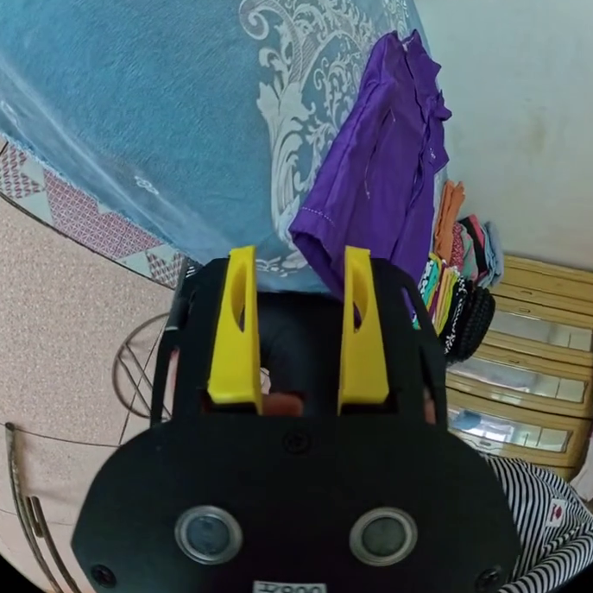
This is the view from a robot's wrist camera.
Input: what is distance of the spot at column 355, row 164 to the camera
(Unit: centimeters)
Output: 29.9 cm
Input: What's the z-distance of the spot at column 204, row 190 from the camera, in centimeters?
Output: 20.1 cm
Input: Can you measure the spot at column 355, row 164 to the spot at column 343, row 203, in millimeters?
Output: 69 mm
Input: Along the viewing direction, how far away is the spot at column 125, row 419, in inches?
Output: 35.4 in
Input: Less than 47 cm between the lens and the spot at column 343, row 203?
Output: yes
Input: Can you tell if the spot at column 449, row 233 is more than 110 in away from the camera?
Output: no
